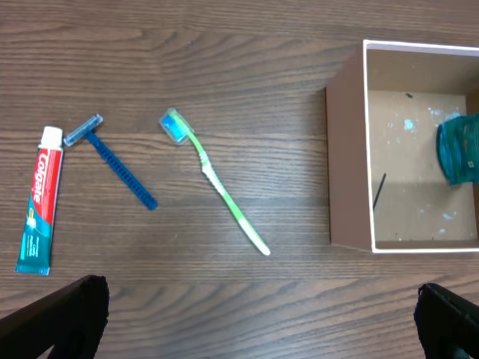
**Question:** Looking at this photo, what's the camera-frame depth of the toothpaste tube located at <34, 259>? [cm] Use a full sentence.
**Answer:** The range from the camera to the toothpaste tube located at <34, 259> is 31.1 cm.

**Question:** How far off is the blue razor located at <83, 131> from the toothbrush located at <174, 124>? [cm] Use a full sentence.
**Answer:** The distance of the toothbrush located at <174, 124> from the blue razor located at <83, 131> is about 9.0 cm.

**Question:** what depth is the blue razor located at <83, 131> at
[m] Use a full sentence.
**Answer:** From the lens, the blue razor located at <83, 131> is about 0.328 m away.

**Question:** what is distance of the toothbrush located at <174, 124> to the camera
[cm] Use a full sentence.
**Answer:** The toothbrush located at <174, 124> lies at roughly 34.5 cm from the camera.

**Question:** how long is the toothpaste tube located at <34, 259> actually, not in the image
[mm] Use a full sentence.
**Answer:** Along its longest axis, the toothpaste tube located at <34, 259> measures 145 mm.

